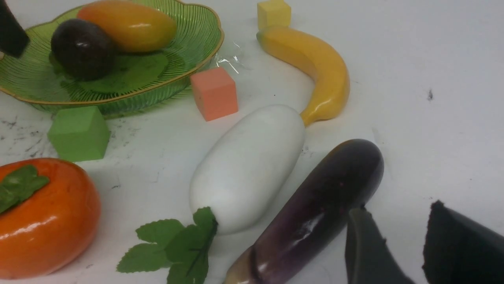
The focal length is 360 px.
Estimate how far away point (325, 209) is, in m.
0.225
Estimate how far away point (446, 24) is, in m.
0.462
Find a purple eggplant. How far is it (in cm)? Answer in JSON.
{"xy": [315, 213], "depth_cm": 22.3}
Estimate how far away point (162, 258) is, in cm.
21.8
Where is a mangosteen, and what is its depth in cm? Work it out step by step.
Pixel: (80, 47)
Edges: (63, 69), (103, 30)
Apparent span = √((103 - 63)² + (69 - 30)²) = 56 px
Physical span ≈ 6.0 cm
Distance = focal length × physical span / apparent span = 360 × 6.0 / 56 = 38.6 cm
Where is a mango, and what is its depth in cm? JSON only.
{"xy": [126, 25], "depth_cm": 39.7}
